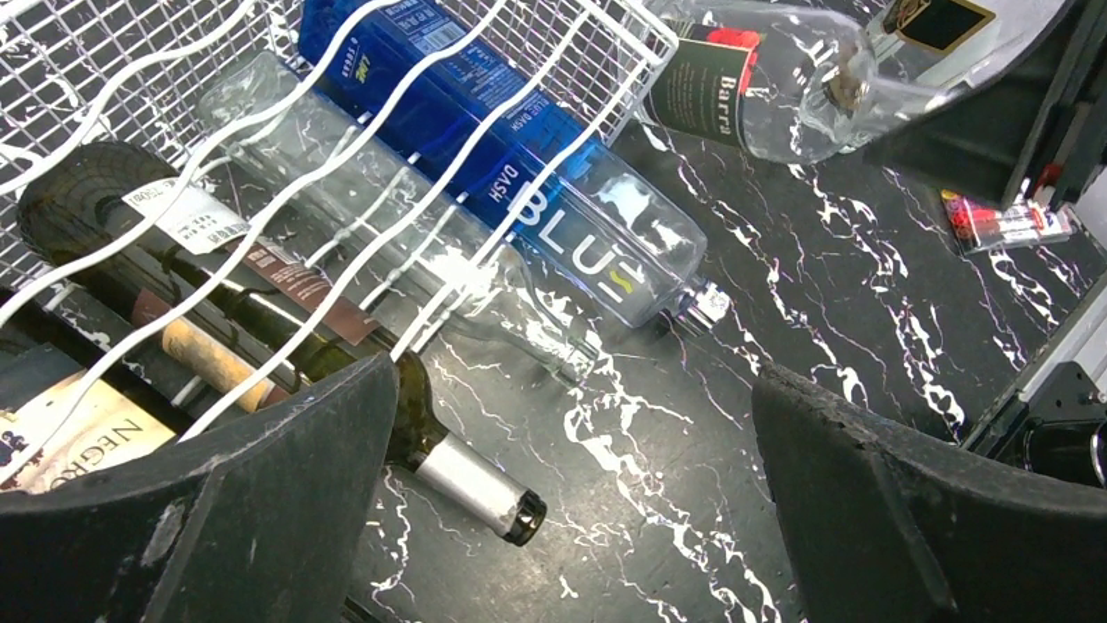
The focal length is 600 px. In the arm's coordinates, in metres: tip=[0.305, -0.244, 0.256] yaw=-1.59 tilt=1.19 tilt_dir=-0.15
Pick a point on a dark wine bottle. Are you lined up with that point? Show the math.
Dark wine bottle: at (124, 420)
Where the gripper would land if lowered vertically: (453, 431)
Offset right in the picture ≈ -0.150 m
Offset up in the picture ≈ -0.005 m
Picture right, in the arm's axes = (cos(yaw), sin(yaw)) = (cos(-1.59), sin(-1.59)) = (-0.019, -1.000)
Picture up, in the arm's axes = (-sin(yaw), cos(yaw)) = (1.000, -0.019)
Move = offset right × picture right + offset up × picture up = -0.150 × (-0.019, -1.000) + (-0.005) × (1.000, -0.019) = (-0.002, 0.150) m
Goal = tip + move = (0.305, -0.244) + (-0.002, 0.150) = (0.303, -0.094) m
Distance to move = √((-0.002)² + 0.150²) = 0.150 m
Lined up (within 0.02 m)? 0.150 ≥ 0.02, so no
